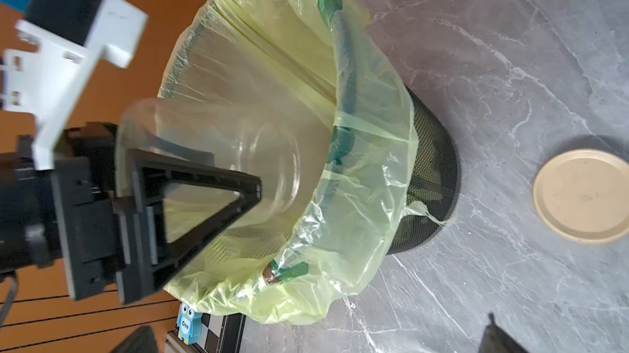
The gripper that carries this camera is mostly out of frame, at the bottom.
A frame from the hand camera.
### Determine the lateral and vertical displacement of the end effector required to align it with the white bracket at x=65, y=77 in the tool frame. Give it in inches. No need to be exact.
To center the white bracket at x=65, y=77 on the tool axis, the gripper moves 5 in left and 2 in up.

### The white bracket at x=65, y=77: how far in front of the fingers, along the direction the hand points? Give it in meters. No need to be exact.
In the gripper's forward direction, the gap from the tips to the white bracket at x=65, y=77 measures 0.10 m.

